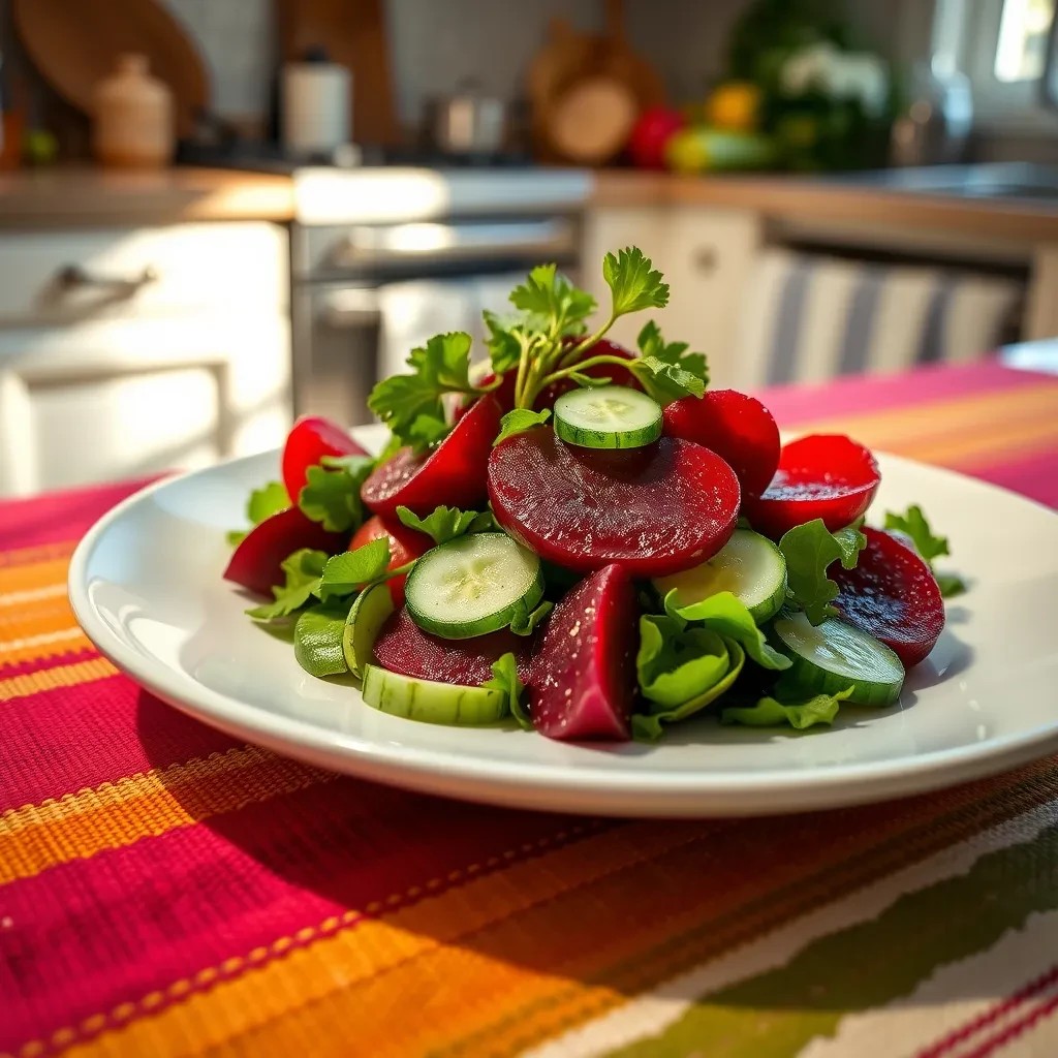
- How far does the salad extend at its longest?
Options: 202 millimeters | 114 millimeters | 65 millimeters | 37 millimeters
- 202 millimeters
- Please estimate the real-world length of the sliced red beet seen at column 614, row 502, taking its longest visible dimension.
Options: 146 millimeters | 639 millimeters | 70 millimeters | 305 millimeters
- 70 millimeters
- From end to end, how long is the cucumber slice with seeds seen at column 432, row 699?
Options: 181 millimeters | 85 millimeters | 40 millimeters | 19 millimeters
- 40 millimeters
